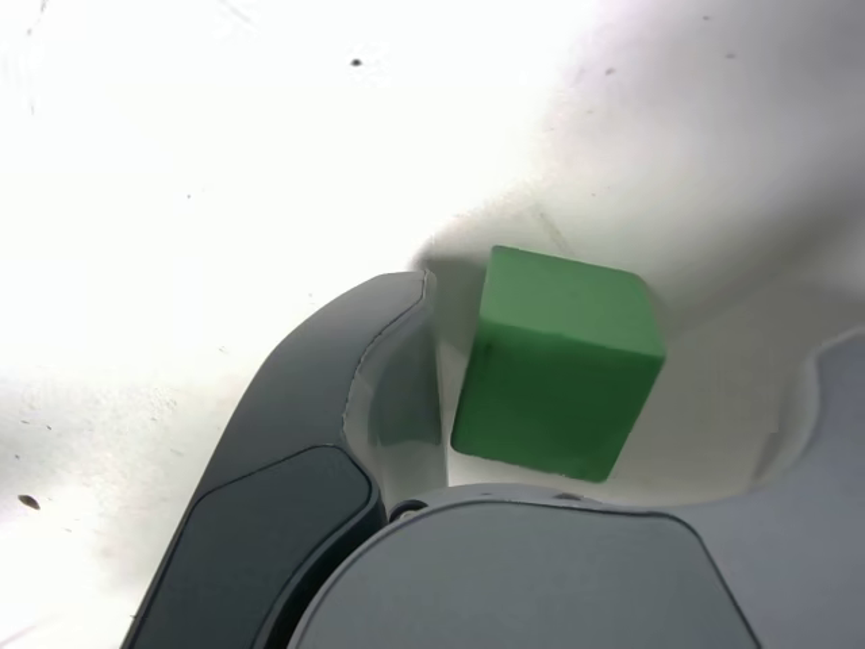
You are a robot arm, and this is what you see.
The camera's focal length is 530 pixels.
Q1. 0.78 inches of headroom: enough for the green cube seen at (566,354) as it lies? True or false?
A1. False.

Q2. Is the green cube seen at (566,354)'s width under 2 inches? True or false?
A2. True.

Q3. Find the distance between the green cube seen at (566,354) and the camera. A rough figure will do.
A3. 4 inches.

